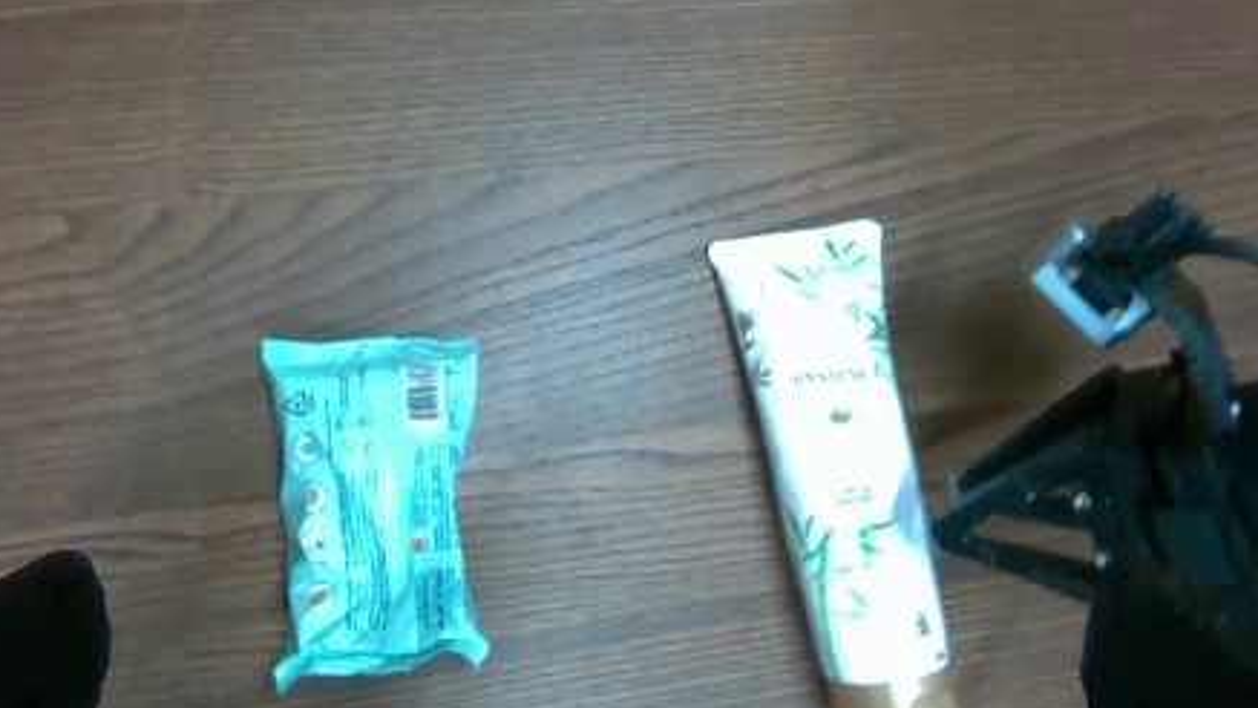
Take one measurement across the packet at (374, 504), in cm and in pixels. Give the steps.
Real span ≈ 12.8 cm
Edges: (370, 337), (380, 674)
Apparent span = sqrt((380 - 370)^2 + (674 - 337)^2) = 337 px
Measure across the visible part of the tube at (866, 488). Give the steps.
Real span ≈ 6.1 cm
Edges: (775, 503), (917, 480)
Apparent span = sqrt((917 - 775)^2 + (503 - 480)^2) = 144 px
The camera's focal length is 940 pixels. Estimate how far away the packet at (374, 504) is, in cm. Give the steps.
Depth = focal length * real span / apparent span = 940 * 12.8 / 337 = 35.7 cm
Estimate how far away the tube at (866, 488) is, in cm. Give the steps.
Depth = focal length * real span / apparent span = 940 * 6.1 / 144 = 39.8 cm
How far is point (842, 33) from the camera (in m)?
0.455
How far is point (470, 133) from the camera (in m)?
0.413
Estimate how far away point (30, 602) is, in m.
0.084
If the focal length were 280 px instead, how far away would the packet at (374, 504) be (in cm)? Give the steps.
Depth = focal length * real span / apparent span = 280 * 12.8 / 337 = 10.6 cm
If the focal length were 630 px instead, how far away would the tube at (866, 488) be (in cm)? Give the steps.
Depth = focal length * real span / apparent span = 630 * 6.1 / 144 = 26.7 cm
